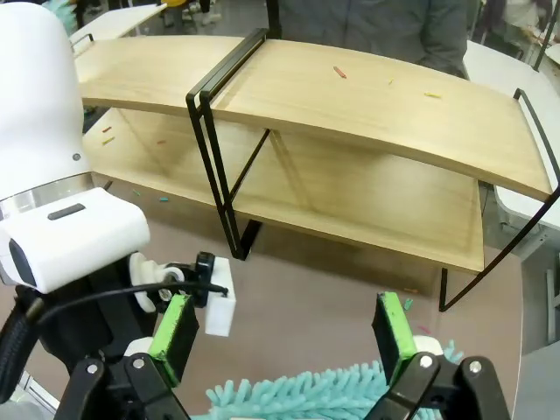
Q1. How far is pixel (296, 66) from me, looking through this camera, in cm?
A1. 37.3 cm

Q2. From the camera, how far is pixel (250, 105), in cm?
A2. 32.4 cm

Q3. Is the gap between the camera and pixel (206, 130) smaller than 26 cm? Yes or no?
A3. No

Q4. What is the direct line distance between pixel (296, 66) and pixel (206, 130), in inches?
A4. 5.5 in

